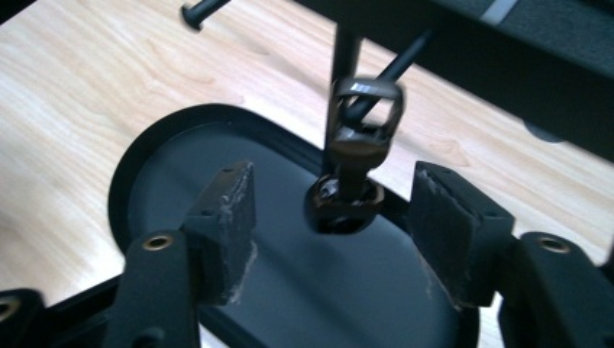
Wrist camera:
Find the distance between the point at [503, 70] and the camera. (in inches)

3.6 inches or so.

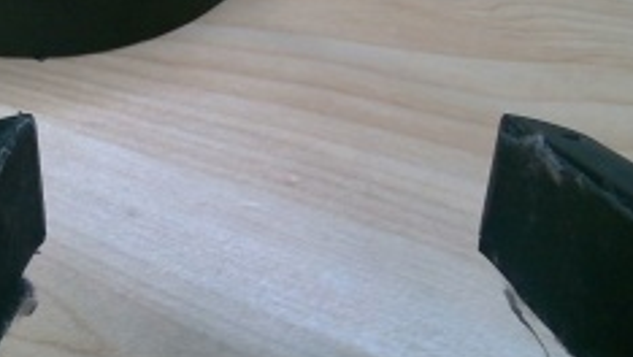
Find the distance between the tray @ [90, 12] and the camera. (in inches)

6.0 inches or so.

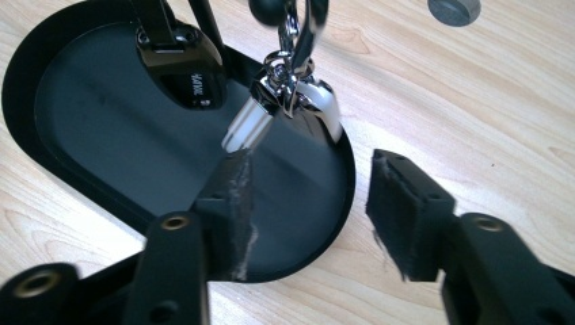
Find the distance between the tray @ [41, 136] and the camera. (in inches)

9.9 inches or so.

